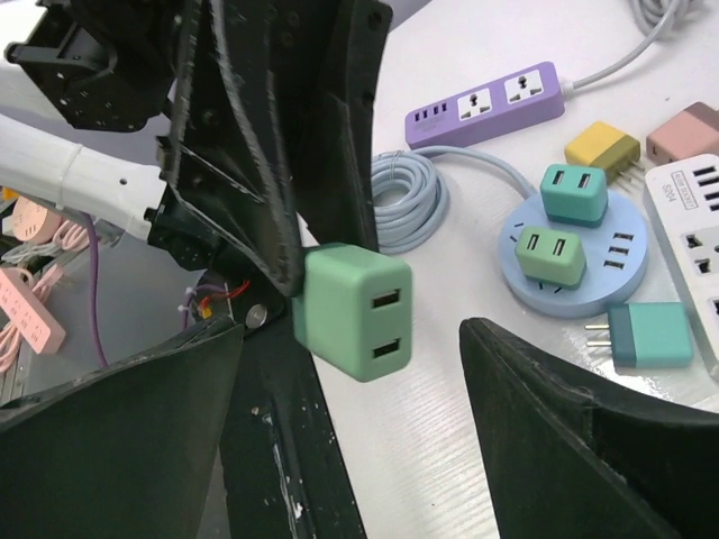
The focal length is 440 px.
To make 'the green plug seen at (353,308) is ___ the camera than the teal plug seen at (575,195)' false, which would you put in the blank, farther from or closer to?
Answer: farther from
If this photo were mirrored horizontally, which would appear on the left, the white power strip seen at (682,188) or the green plug seen at (353,308)?
Answer: the white power strip
Between the claim that the green plug seen at (353,308) is further left than the white power strip and the claim that the white power strip is further left than the green plug seen at (353,308), which is mistaken, the first claim or the second claim?
Answer: the second claim
Assuming x increases rightward, does the round blue socket hub have a larger x-coordinate than the image's centre pixel?
Answer: yes
Pulled directly away from the camera, would the white power strip lead the way ahead of the green plug seen at (353,308)?
Answer: yes
In standard image coordinates, where y grows downward, which of the white power strip or the green plug seen at (353,308) has the smaller y value?
Answer: the white power strip
